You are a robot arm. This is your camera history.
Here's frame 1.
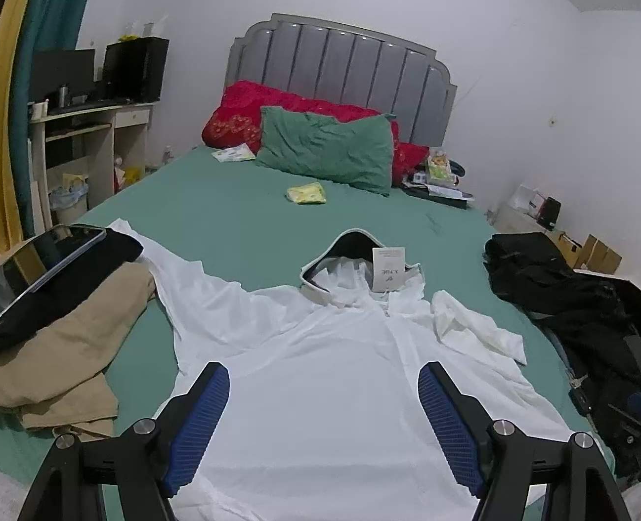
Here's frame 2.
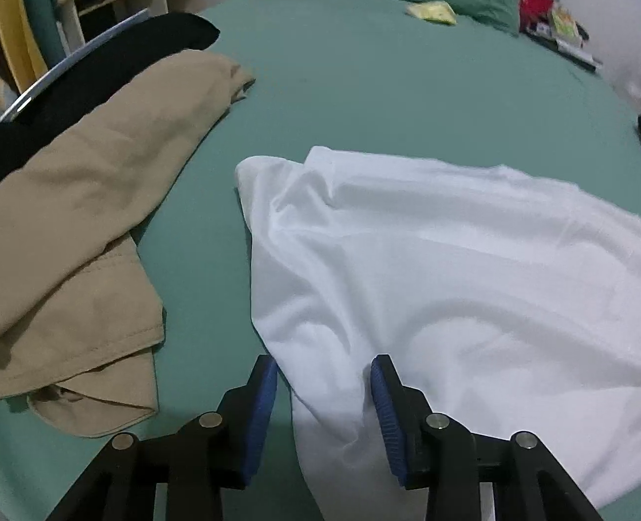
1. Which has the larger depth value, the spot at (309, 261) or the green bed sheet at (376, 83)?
green bed sheet at (376, 83)
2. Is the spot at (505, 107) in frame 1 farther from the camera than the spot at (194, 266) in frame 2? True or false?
True
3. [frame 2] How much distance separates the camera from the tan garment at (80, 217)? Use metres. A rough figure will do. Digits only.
0.1
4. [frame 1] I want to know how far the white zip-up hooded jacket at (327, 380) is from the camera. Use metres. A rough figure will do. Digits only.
0.4
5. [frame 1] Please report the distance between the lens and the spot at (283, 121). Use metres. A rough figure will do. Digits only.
1.3
